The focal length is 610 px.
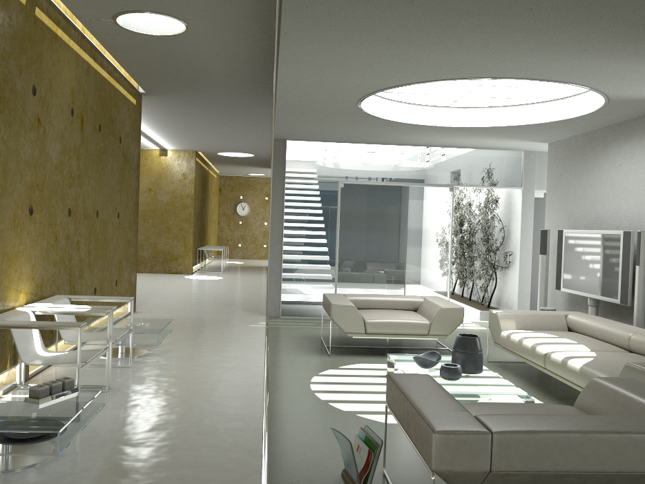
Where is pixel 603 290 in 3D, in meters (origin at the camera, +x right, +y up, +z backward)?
(3.10, -0.53, -6.82)

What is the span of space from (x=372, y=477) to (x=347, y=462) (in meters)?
0.18

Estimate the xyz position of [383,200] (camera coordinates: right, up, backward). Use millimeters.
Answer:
(934, 634, -9385)

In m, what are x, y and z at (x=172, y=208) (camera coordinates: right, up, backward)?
(-3.98, 0.88, -16.15)

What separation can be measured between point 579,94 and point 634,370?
12.1 feet

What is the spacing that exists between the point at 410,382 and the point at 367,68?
2740 millimetres

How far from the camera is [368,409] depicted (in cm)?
475

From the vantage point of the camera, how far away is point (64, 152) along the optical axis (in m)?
5.88

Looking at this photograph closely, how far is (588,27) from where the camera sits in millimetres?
3856

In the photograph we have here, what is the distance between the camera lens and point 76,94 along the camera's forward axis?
6.19 metres

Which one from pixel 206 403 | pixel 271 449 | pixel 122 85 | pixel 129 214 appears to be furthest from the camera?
pixel 129 214

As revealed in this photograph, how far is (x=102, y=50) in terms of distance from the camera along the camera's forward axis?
7.06 metres

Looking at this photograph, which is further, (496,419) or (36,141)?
(36,141)

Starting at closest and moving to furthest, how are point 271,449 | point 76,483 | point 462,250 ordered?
point 76,483
point 271,449
point 462,250

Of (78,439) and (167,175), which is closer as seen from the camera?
(78,439)

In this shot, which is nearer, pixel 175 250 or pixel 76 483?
pixel 76 483

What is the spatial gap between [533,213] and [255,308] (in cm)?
470

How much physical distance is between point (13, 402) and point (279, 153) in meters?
6.23

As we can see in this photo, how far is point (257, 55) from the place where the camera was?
271 inches

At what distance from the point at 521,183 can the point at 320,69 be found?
5539 mm

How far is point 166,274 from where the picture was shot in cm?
1606

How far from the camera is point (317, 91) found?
19.4ft

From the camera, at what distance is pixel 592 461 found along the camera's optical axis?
2.58 m
